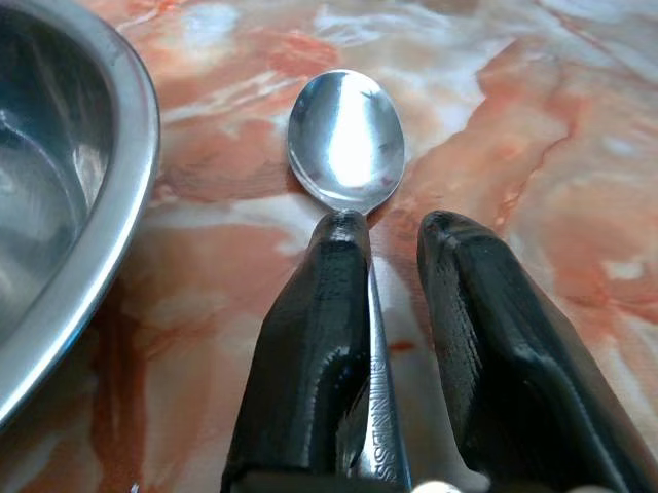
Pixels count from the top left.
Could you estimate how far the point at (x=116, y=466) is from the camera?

8.3 cm

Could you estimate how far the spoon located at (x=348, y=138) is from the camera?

14.3 cm

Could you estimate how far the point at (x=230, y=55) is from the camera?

18.3 cm

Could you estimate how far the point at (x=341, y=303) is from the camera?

6.5 cm

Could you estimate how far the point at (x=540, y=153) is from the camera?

15.8 cm

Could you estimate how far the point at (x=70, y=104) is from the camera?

10.9 cm

